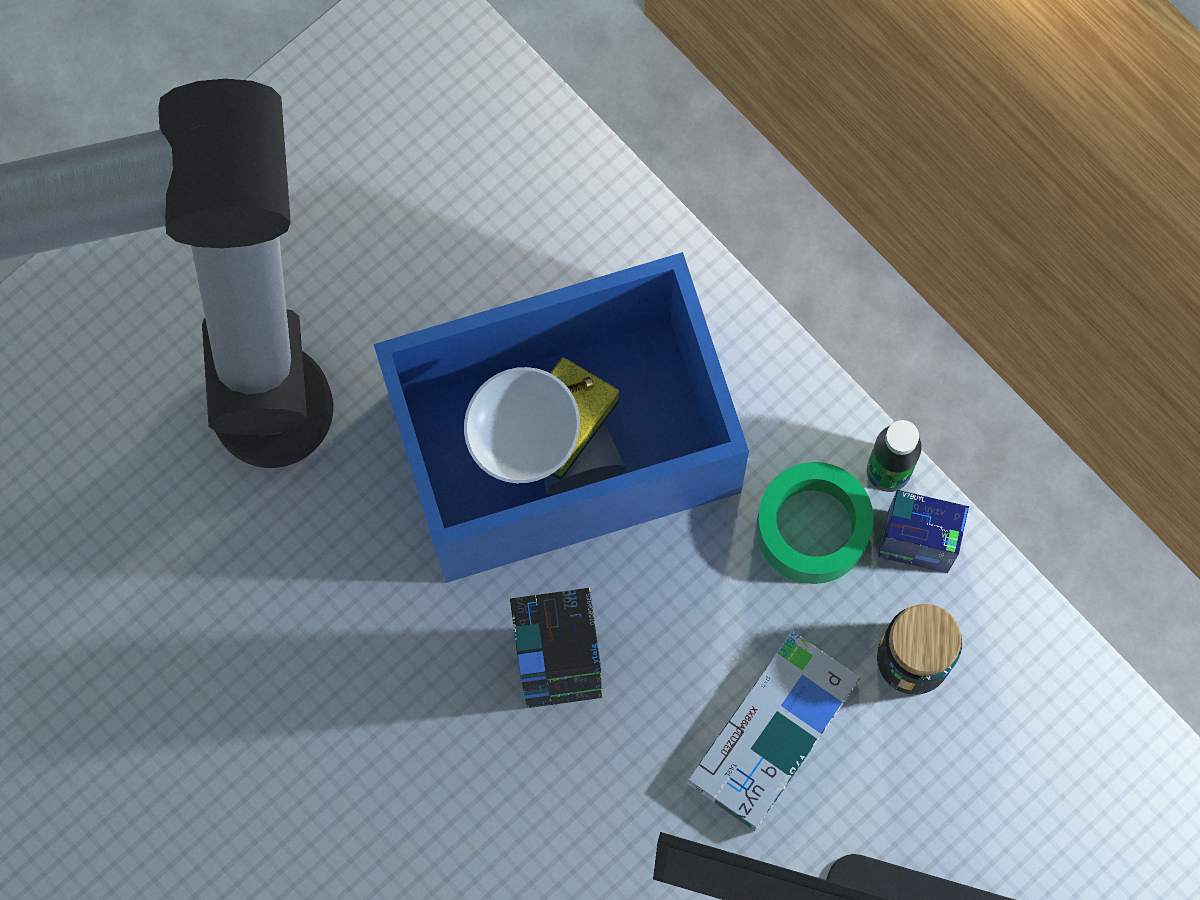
The box located at (557, 647) is at a depth of 2.4 meters.
From the viewpoint of this photo, the point at (166, 528) is 2.6 meters away.
The depth at the jar located at (919, 649) is 2.5 meters.
